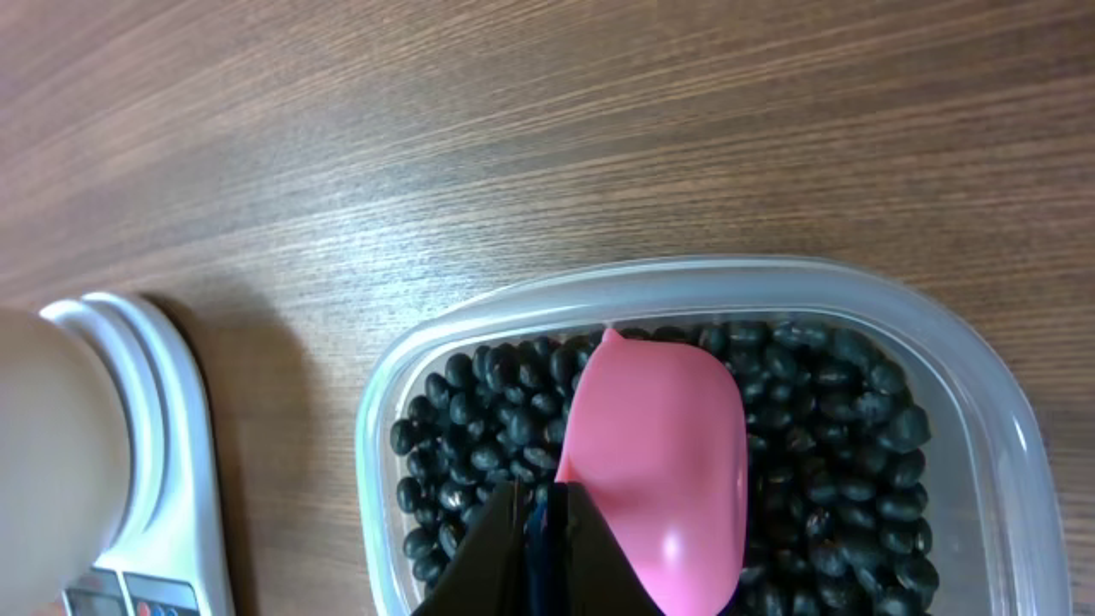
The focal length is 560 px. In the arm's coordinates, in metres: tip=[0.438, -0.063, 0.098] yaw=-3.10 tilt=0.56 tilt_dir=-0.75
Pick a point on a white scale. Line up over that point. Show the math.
White scale: pixel (158, 575)
Spot straight below the gripper: (669, 395)
Error right in the picture ≈ -0.272 m
Error up in the picture ≈ -0.122 m
Picture right, in the arm's axes = (cos(yaw), sin(yaw)) = (cos(-3.10), sin(-3.10)) = (-0.999, -0.042)
Picture up, in the arm's axes = (-sin(yaw), cos(yaw)) = (0.042, -0.999)
Move = error right × picture right + error up × picture up = -0.272 × (-0.999, -0.042) + (-0.122) × (0.042, -0.999) = (0.267, 0.133) m
Target = tip + move = (0.438, -0.063) + (0.267, 0.133) = (0.705, 0.070) m
Distance to move = √(0.267² + 0.133²) = 0.298 m
Lined up to begin with (within 0.02 m)? 0.298 ≥ 0.02, so no
